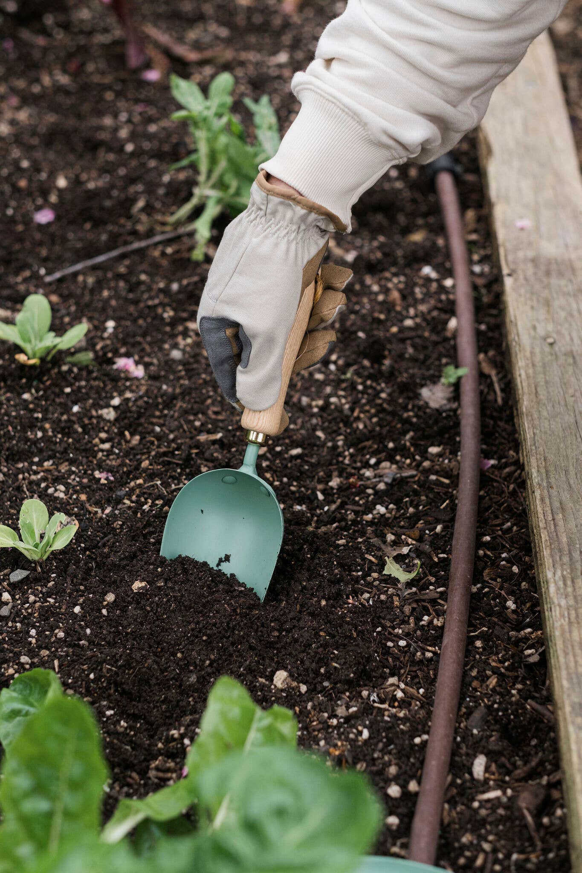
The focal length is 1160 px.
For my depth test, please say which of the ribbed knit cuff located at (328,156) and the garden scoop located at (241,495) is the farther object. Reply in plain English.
Probably the garden scoop.
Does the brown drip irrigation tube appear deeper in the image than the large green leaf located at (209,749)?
yes
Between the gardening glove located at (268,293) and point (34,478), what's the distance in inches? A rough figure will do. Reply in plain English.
That's roughly 12 inches.
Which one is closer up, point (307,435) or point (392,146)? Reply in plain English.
point (392,146)
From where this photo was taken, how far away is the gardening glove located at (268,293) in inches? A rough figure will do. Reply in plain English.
Roughly 33 inches from the viewpoint.
